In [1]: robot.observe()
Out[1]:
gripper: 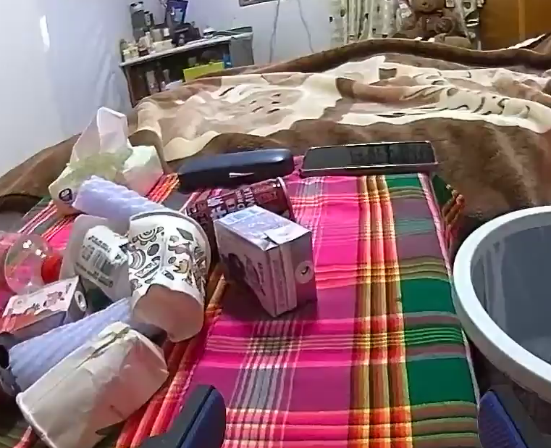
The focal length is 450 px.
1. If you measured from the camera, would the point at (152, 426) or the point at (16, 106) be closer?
point at (152, 426)
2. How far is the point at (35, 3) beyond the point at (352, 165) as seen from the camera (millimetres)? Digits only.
1223
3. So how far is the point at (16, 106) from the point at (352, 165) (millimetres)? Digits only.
1772
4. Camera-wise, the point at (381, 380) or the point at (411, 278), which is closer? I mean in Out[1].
point at (381, 380)
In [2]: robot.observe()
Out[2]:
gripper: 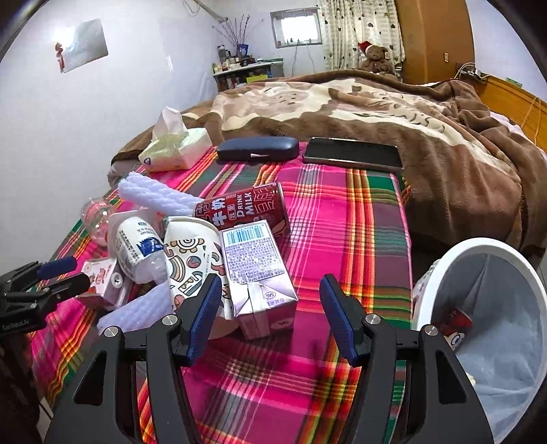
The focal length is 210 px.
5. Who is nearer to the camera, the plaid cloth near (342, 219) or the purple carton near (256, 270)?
purple carton
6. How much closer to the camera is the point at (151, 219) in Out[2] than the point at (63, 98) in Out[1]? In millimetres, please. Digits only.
1798
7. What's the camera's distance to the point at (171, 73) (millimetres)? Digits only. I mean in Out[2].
1383
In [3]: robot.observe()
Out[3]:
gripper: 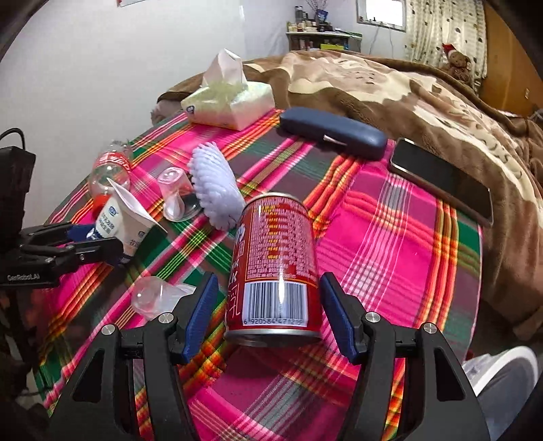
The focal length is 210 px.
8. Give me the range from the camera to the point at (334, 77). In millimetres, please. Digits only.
625
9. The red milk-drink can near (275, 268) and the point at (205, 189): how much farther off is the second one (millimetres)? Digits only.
77
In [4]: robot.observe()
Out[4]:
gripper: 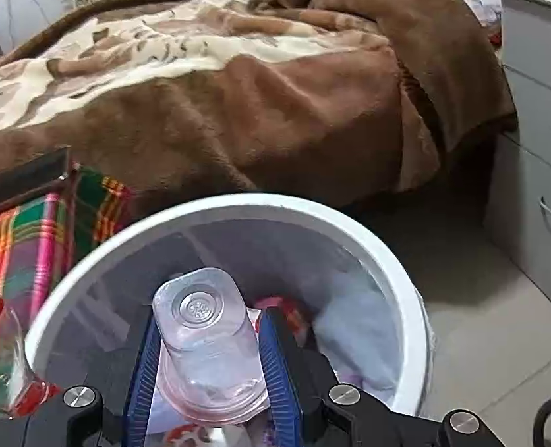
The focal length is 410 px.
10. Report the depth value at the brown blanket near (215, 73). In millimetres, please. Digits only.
624
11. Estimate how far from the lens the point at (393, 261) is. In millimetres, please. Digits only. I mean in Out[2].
165
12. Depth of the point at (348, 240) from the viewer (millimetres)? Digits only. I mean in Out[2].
192
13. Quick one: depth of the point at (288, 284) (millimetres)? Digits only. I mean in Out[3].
94
